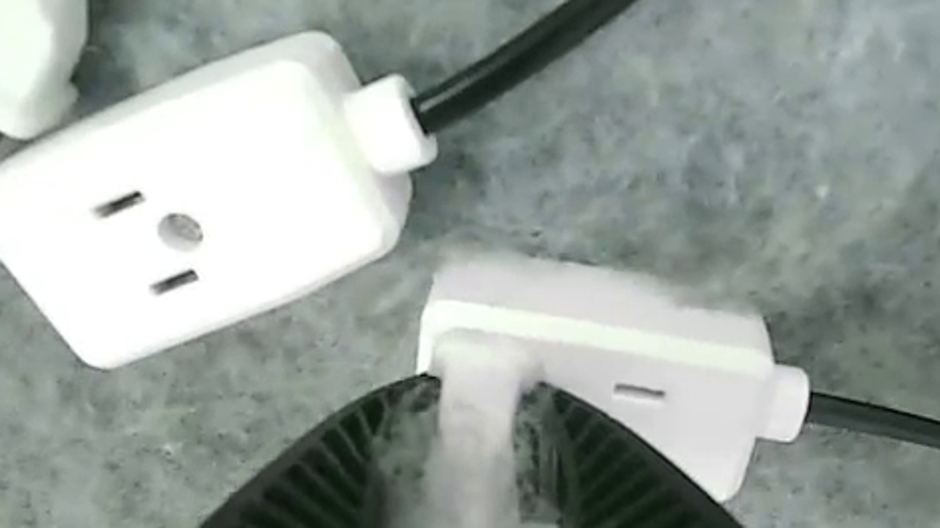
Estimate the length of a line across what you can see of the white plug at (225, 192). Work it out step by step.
Physical span ≈ 5.5 cm
Edges: (20, 283), (410, 111)
Apparent span = √((410 − 20)² + (283 − 111)²) = 426 px
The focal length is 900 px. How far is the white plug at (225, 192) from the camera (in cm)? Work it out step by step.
Distance from the camera = focal length × physical span / apparent span = 900 × 5.5 / 426 = 11.6 cm
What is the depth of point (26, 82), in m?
0.113
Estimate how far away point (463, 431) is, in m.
0.120
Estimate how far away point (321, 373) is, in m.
0.145
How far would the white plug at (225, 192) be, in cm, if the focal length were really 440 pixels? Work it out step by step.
Distance from the camera = focal length × physical span / apparent span = 440 × 5.5 / 426 = 5.7 cm
